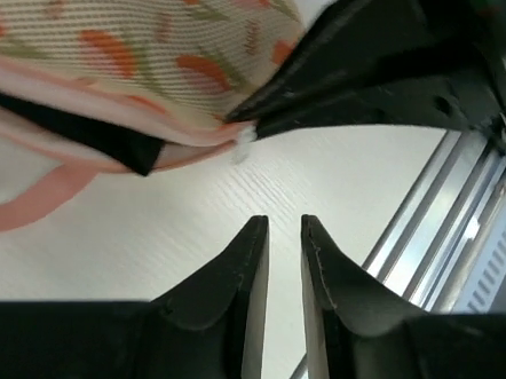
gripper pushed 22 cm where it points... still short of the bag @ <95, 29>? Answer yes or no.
no

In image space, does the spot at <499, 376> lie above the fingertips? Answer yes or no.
no

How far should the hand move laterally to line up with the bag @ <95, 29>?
8.6 cm to the left

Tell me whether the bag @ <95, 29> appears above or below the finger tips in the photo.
above

